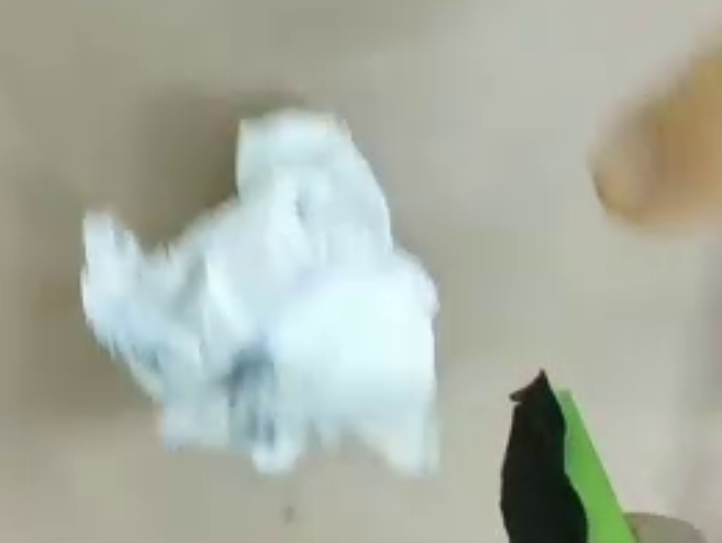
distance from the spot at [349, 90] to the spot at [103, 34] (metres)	0.04
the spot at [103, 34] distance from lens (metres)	0.15
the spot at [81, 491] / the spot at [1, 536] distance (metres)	0.02
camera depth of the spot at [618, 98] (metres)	0.18
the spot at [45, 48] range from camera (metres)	0.15
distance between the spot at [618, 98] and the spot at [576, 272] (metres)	0.03
